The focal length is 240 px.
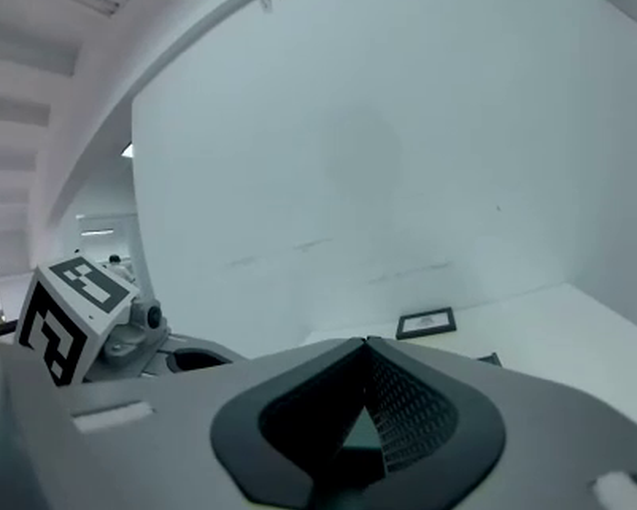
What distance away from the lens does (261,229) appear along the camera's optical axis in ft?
2.649

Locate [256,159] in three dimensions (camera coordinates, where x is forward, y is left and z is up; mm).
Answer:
(771, 215, 312)

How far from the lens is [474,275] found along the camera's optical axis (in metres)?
0.552

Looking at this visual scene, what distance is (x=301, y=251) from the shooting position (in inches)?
29.75

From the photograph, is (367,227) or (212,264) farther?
(212,264)

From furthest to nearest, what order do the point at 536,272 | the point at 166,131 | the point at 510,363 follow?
the point at 166,131 > the point at 536,272 > the point at 510,363

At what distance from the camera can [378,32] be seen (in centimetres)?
52.3

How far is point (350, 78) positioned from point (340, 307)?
69.1 centimetres

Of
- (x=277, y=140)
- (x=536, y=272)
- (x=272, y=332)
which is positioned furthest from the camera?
(x=272, y=332)

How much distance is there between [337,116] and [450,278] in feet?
1.849

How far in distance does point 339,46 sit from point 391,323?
858mm

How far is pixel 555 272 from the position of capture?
44.9cm

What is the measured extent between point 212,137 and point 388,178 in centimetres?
69.6

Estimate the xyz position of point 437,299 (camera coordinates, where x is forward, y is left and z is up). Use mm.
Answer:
(606, -321, -130)

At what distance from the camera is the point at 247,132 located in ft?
2.535

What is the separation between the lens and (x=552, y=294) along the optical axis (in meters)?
0.430

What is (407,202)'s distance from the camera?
593 millimetres

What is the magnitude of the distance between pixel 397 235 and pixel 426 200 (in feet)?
0.401

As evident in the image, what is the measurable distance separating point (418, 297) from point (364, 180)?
36.3 centimetres

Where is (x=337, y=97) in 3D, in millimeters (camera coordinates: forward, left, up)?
(617, -40, 460)

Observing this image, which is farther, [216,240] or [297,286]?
[216,240]

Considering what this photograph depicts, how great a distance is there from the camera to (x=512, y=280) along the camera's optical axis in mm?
507
